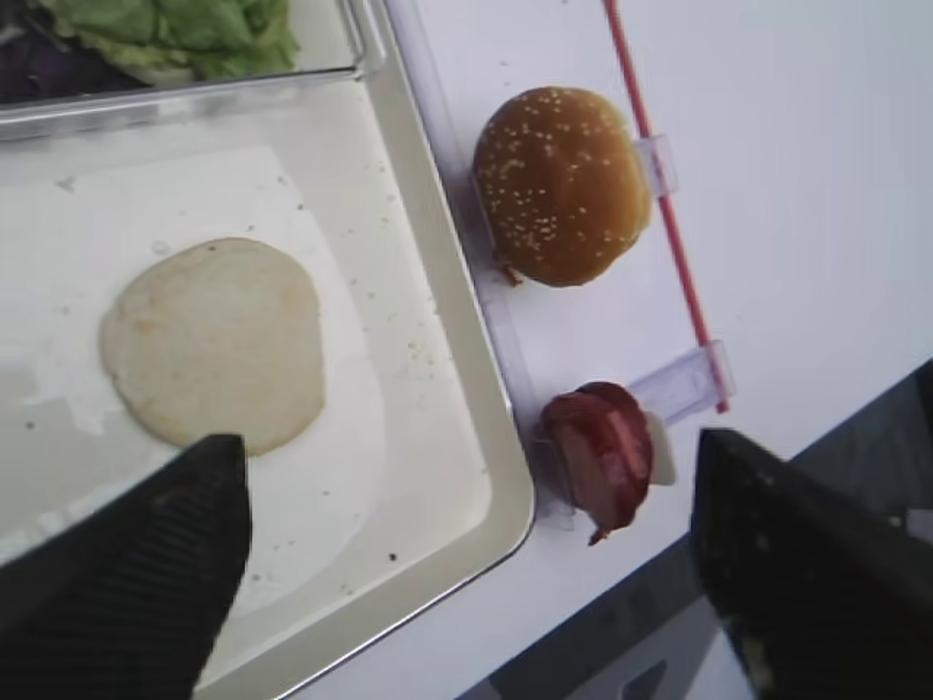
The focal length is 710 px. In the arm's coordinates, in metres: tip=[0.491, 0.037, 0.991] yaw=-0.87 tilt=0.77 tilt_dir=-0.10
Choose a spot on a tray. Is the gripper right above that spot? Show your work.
Tray: pixel (328, 178)
Going straight down, the gripper lands at: (175, 442)
Error right in the image ≈ 0.059 m
Error up in the image ≈ 0.119 m
Image right, in the arm's axes = (cos(yaw), sin(yaw)) = (cos(-0.87), sin(-0.87)) = (0.645, -0.764)
Image up, in the arm's axes = (-sin(yaw), cos(yaw)) = (0.764, 0.645)
Move = error right × image right + error up × image up = 0.059 × (0.645, -0.764) + 0.119 × (0.764, 0.645) = (0.129, 0.032) m
Goal = tip + move = (0.491, 0.037) + (0.129, 0.032) = (0.620, 0.069) m
Length of the move = √(0.129² + 0.032²) = 0.133 m
Lined up (within 0.02 m)? 0.133 ≥ 0.02, so no
